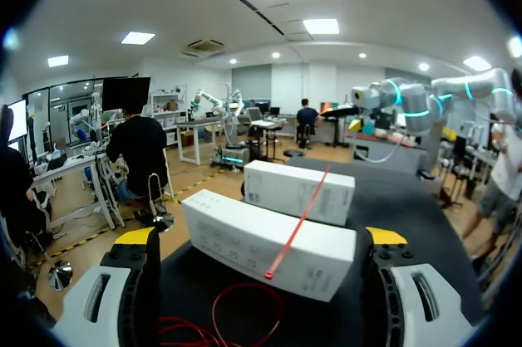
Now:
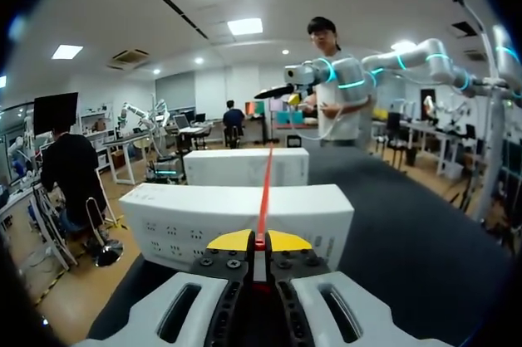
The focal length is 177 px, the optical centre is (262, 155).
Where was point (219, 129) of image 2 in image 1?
[292, 125]
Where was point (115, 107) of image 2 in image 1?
[189, 91]
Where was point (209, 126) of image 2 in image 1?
[281, 122]
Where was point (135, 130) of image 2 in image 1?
[207, 114]
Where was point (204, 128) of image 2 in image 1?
[276, 123]
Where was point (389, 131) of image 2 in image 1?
[455, 156]
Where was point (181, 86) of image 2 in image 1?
[258, 77]
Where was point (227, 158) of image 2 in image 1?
[282, 176]
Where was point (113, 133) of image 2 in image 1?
[185, 114]
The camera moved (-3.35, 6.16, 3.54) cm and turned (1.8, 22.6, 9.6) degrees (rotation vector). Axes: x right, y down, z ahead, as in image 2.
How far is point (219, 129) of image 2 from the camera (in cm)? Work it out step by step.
Same point in image 1: (292, 125)
Lens distortion: small
Corrected for the turn = (292, 125) rotated by (-1.8, -22.6, -9.6) degrees = (216, 132)
Parallax in x = 216 - 219 = -3 px, too small to triangulate
Estimated depth ≈ 526.7 cm
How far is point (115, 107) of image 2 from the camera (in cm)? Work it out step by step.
Same point in image 1: (189, 91)
Lens distortion: too large to triangulate
Estimated depth ≈ 357.1 cm
